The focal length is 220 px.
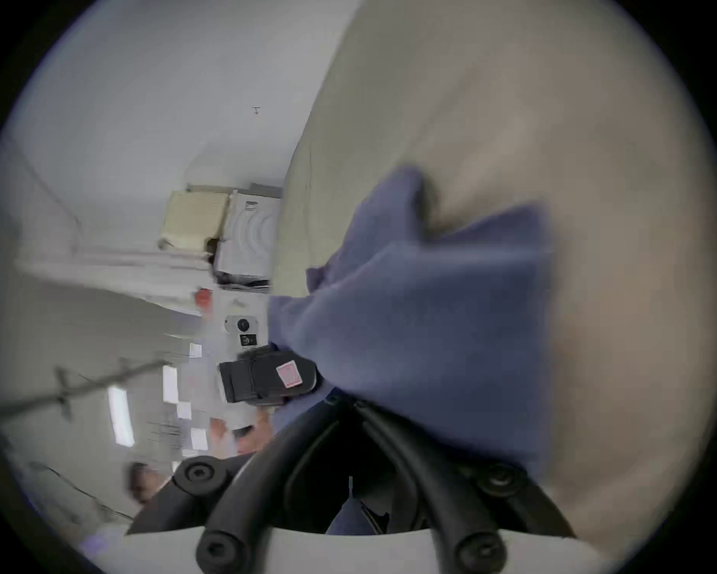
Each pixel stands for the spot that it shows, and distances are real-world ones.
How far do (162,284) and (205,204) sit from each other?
63.9 cm

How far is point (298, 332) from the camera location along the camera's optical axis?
6.10 inches

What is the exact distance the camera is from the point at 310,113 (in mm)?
816

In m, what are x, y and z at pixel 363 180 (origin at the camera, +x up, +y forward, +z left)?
(0.096, 0.183, -0.005)

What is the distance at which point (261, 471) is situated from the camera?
0.138 ft

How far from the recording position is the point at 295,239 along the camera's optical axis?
1.558 feet

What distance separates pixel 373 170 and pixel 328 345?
0.467 ft

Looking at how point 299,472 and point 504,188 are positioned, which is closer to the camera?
point 299,472

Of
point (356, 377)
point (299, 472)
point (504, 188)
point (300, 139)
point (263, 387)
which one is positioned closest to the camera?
point (299, 472)

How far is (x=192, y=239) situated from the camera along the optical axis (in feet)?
3.597

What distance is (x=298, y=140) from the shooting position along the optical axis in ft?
3.387

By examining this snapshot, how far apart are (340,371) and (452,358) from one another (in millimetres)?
68

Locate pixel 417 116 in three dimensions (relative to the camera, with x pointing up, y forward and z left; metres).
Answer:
(0.114, 0.113, -0.040)

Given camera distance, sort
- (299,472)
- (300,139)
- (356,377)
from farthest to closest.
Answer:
(300,139) → (356,377) → (299,472)

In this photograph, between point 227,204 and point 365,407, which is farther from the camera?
point 227,204

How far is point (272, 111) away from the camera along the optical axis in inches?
31.77

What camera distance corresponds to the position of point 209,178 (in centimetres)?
117.5

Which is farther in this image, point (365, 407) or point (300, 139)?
point (300, 139)

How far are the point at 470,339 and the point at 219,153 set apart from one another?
1.583 m

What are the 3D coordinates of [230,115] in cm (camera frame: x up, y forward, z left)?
(89.3, 76.9, 65.5)

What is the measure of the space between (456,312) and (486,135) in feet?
0.268

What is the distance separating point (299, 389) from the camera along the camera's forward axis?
161 mm

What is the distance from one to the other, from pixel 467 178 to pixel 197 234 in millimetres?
1483
